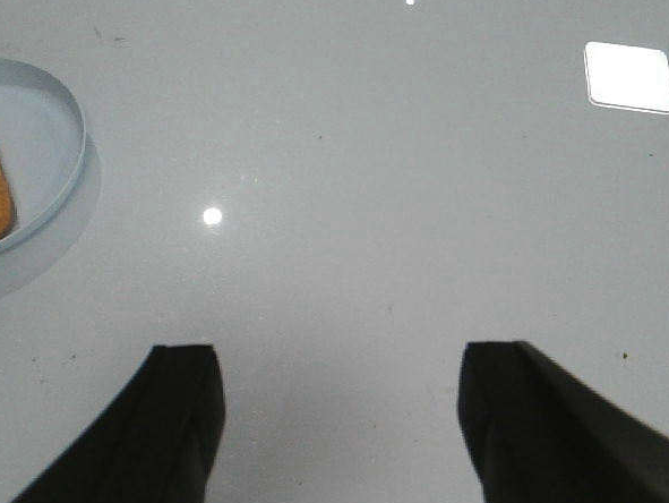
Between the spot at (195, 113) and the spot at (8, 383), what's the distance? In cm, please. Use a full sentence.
The Euclidean distance from the spot at (195, 113) to the spot at (8, 383) measures 23.1 centimeters.
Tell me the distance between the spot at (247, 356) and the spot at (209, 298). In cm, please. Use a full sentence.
The vector from the spot at (247, 356) to the spot at (209, 298) has a length of 4.7 centimeters.
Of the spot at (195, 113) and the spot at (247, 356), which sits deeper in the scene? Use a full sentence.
Of the pair the spot at (195, 113) and the spot at (247, 356), the one farther out is the spot at (195, 113).
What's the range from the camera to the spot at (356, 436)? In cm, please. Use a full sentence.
The spot at (356, 436) is at a depth of 33.1 centimeters.
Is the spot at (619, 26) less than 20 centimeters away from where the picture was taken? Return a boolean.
false
